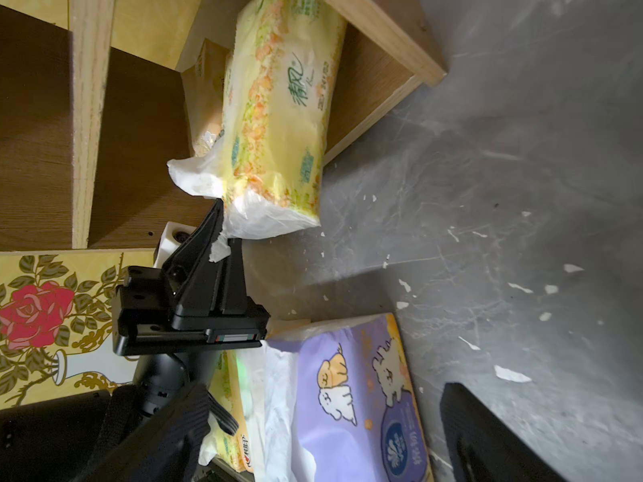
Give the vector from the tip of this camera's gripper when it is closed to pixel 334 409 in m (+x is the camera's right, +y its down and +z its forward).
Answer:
(0.007, 0.039, 0.059)

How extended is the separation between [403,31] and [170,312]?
0.203 metres

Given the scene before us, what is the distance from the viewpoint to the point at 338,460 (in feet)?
0.500

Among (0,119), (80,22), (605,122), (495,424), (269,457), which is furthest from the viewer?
(0,119)

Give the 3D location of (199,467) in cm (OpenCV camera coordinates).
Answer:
(-19.9, 34.5, 43.9)

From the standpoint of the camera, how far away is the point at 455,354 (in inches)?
6.74

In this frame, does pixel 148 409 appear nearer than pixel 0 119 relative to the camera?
Yes

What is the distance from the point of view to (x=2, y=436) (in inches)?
5.95

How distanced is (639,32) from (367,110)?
0.420 ft

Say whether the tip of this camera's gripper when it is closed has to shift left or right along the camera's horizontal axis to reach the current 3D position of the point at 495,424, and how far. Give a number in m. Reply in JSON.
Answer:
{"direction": "right", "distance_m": 0.048}

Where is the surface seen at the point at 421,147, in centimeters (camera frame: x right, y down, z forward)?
(6.8, -6.0, 18.6)

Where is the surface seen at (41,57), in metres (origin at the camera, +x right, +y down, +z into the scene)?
(-0.302, -0.184, 0.290)

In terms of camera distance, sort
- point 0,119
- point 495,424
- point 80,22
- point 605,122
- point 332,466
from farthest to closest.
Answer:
point 0,119, point 332,466, point 605,122, point 80,22, point 495,424

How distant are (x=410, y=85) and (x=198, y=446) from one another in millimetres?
204

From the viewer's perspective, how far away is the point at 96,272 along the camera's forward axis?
637 mm

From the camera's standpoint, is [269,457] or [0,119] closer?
[269,457]

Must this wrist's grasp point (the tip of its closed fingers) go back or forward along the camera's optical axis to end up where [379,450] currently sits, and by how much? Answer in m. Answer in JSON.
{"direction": "forward", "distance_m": 0.053}

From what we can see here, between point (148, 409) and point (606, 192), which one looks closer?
point (606, 192)

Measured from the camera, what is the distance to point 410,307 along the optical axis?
0.193 m

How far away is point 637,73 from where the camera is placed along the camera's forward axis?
0.117 m

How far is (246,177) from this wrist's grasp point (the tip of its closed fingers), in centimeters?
9.0

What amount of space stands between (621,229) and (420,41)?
0.129 metres

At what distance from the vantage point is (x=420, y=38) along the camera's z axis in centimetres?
15.1

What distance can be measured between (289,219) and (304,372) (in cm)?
9.3

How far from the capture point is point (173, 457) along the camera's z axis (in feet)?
0.256

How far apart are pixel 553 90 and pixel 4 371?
2.864 feet

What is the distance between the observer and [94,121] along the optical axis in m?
0.136
